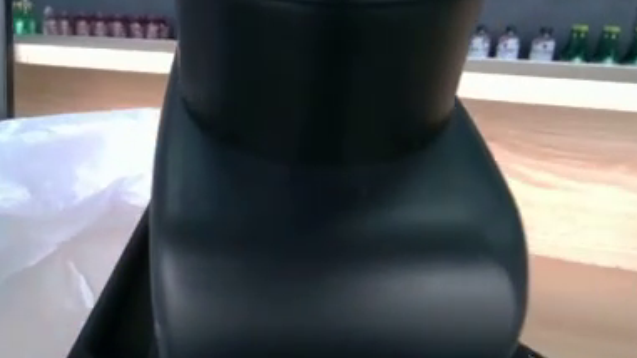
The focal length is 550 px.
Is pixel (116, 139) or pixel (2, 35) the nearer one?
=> pixel (116, 139)
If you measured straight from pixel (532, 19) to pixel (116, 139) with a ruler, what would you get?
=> 56 inches
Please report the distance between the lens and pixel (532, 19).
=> 59 inches
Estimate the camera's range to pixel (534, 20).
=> 59 inches
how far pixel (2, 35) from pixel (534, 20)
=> 52 inches
